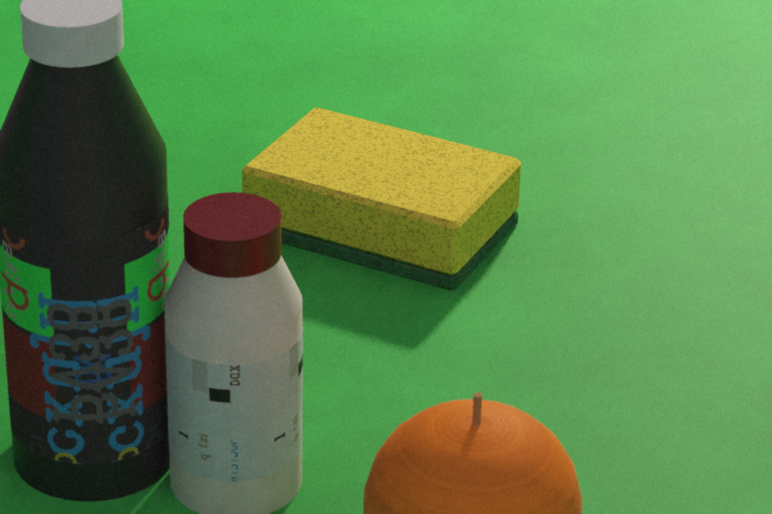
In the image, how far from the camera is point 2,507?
75.6 cm

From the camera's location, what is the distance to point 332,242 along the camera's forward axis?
892 millimetres

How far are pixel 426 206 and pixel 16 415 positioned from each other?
0.19 metres

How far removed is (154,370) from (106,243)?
5.5 centimetres

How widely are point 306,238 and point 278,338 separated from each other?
0.17 meters

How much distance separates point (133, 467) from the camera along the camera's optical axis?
75.9cm

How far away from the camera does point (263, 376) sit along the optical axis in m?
0.73

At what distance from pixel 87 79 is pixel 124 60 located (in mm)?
340

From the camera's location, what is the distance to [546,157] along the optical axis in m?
0.97

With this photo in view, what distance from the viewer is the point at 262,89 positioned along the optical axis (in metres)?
1.01

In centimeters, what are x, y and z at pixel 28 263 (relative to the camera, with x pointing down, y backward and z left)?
(0.2, -71.8, 10.9)

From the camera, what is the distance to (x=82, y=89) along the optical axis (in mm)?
698

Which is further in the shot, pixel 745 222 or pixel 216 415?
pixel 745 222

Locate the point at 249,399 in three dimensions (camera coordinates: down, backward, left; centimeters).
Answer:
(4.4, -73.0, 4.2)

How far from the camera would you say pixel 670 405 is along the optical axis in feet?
2.67

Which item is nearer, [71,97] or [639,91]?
[71,97]

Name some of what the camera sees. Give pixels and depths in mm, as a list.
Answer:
- bottle [84,261]: 714 mm

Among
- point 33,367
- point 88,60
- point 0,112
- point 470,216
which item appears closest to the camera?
point 88,60
